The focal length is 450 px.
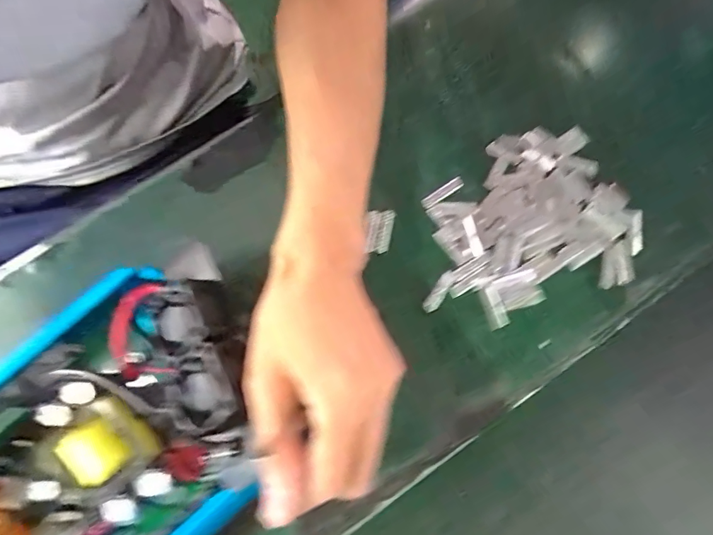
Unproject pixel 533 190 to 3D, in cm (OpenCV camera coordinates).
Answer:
(13.3, -5.8, 33.2)

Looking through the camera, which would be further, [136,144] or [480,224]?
[136,144]

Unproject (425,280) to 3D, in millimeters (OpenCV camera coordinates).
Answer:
(51, 9, 324)

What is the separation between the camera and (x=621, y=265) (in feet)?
1.050

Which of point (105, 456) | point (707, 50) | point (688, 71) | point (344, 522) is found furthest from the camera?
point (688, 71)

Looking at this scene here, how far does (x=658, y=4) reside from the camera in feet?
1.354

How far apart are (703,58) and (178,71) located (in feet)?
1.524

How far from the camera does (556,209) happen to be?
328mm

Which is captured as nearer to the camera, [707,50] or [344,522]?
[344,522]

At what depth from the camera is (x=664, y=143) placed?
48.2cm

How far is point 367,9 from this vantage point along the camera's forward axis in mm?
290

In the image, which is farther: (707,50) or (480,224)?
(707,50)

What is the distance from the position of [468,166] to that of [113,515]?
315mm

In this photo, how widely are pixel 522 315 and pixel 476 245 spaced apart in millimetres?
61

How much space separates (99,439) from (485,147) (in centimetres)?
31.5

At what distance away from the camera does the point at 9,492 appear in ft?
0.936

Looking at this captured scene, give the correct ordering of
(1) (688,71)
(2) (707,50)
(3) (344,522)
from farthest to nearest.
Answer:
(1) (688,71) > (2) (707,50) > (3) (344,522)

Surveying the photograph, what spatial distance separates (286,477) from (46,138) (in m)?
0.382

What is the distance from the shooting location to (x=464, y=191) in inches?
12.81

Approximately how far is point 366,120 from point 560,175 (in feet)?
0.510

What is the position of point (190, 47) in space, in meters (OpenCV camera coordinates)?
(-0.150, -0.201, 0.421)

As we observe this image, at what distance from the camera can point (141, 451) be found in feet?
0.899

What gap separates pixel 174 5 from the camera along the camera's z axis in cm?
40.5
